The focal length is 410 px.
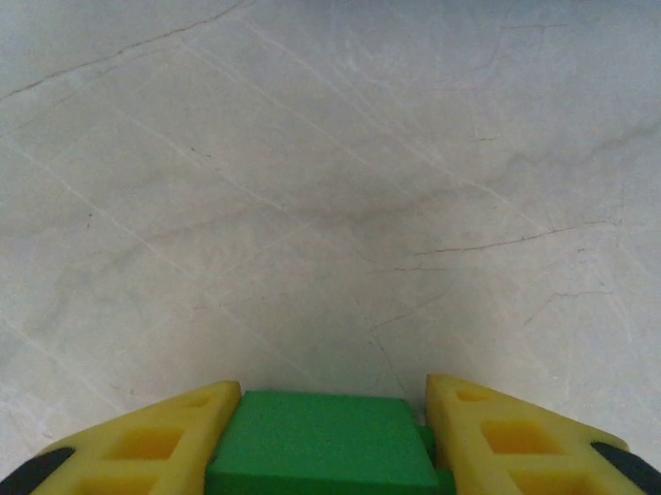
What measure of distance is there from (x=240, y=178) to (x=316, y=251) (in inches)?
0.96

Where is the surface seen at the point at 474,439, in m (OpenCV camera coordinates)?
(0.024, 0.031, 0.064)

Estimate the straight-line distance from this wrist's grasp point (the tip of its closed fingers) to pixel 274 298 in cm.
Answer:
2.7

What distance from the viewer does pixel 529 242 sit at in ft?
0.298

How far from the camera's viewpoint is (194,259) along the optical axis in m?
0.097

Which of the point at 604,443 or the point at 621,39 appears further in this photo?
the point at 621,39

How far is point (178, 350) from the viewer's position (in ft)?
0.324

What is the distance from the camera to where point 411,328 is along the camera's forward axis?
94 mm

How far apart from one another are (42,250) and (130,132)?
3.7 cm

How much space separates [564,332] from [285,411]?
0.214 feet

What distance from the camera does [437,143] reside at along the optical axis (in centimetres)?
9.1

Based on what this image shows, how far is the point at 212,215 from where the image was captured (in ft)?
0.313

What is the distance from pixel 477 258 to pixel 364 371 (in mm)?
37

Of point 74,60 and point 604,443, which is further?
point 74,60

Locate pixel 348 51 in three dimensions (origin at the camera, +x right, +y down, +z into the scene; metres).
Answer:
(0.005, -0.044, 0.090)

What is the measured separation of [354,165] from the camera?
9.2 cm

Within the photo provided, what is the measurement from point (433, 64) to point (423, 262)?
1.74 inches

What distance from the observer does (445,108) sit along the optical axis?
0.090 metres

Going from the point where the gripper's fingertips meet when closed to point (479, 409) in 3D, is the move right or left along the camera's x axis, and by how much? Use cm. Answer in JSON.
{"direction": "right", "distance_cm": 2.7}

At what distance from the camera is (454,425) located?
0.229ft

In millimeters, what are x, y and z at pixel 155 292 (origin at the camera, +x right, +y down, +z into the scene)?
(-41, 11, 98)

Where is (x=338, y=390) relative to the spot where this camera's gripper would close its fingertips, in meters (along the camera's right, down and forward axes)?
(0.002, -0.001, 0.004)

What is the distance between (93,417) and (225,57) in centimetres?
9.4

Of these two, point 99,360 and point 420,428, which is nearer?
point 420,428
